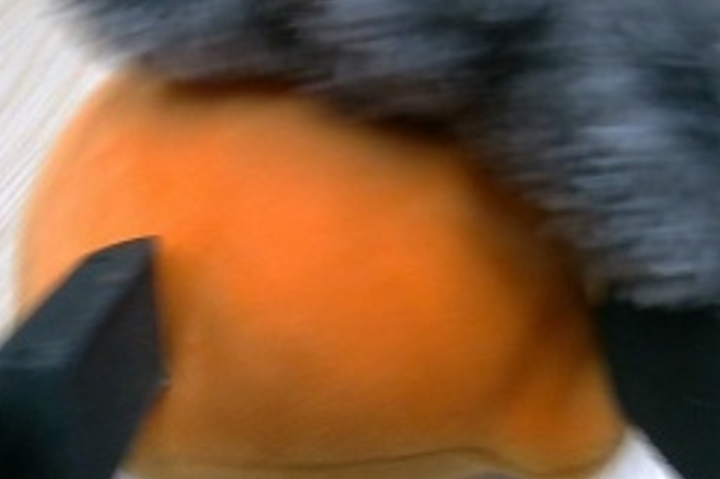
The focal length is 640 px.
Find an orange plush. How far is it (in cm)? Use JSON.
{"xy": [386, 368], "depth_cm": 8.3}
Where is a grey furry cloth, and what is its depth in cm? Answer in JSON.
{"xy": [642, 71], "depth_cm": 7.8}
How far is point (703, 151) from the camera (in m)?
0.07
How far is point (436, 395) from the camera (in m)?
0.10
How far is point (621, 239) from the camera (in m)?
0.07
